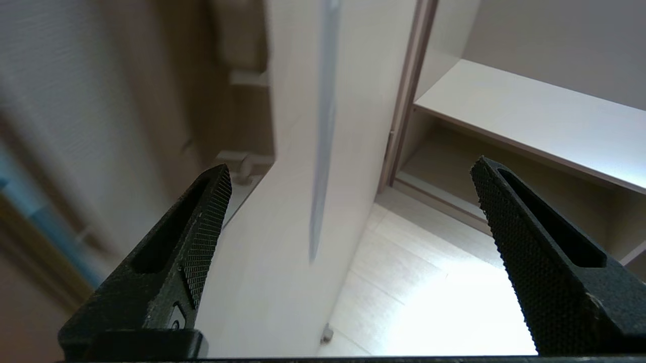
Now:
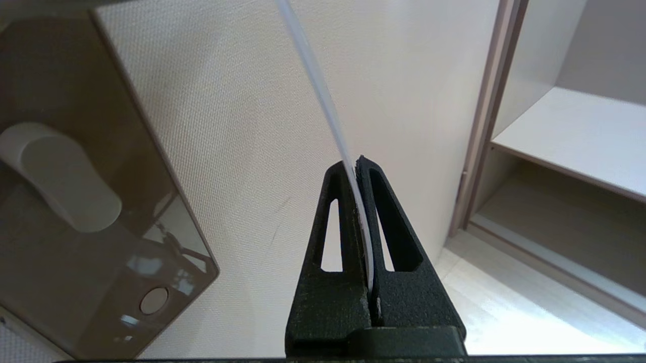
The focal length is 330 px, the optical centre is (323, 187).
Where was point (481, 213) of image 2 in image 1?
[404, 170]
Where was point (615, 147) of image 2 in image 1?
[506, 110]
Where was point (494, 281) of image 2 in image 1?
[417, 228]
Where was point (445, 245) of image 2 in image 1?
[375, 200]
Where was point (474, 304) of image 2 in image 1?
[401, 247]
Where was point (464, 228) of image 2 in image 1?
[391, 184]
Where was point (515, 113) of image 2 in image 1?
[432, 80]
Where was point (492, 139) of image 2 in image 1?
[415, 101]
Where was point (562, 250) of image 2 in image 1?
[468, 198]
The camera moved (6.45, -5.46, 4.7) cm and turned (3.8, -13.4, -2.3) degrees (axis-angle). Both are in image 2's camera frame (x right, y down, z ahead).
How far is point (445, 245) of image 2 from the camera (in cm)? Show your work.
Match in image 1: (375, 200)
Lens distortion: small
With the camera's turn undone = (375, 200) rotated by (-3.8, 13.4, 2.3) degrees = (458, 228)
Disparity in y = 228 − 245 = -17 px
Pixels from centre = 228 − 187 = 41 px
Depth = (focal length × move down − pixels from centre × move ahead) / disparity = (330 × (-5.46) − 41 × 4.7) / (-17) = (-1801.8 − 192.7) / (-17) = -1994.5 / (-17) = 117.3 cm
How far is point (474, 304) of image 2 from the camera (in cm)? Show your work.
Match in image 1: (401, 247)
Lens distortion: small
With the camera's turn undone = (401, 247) rotated by (-3.8, 13.4, 2.3) degrees = (488, 282)
Disparity in y = 282 − 304 = -22 px
Pixels from centre = 282 − 187 = 95 px
Depth = (focal length × move down − pixels from centre × move ahead) / disparity = (330 × (-5.46) − 95 × 4.7) / (-22) = (-1801.8 − 446.5) / (-22) = -2248.3 / (-22) = 102.2 cm
